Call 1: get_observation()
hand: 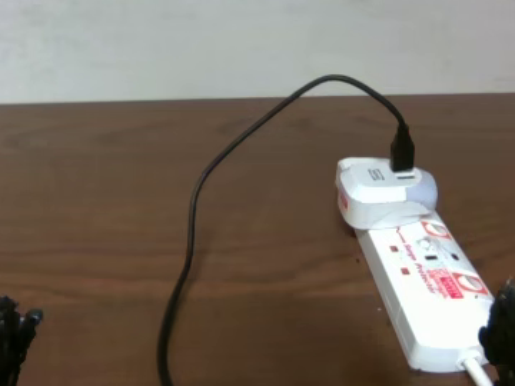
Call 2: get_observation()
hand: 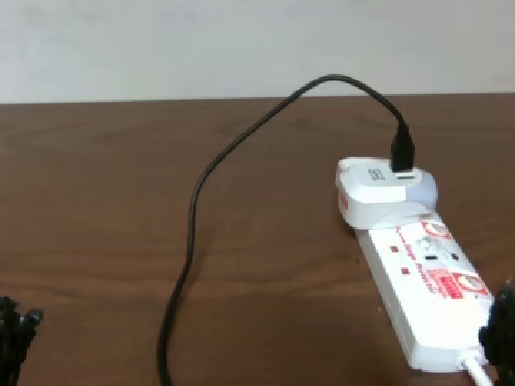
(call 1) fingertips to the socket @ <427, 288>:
236mm
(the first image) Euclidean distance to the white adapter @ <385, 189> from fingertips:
266mm
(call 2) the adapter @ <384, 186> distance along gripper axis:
232mm
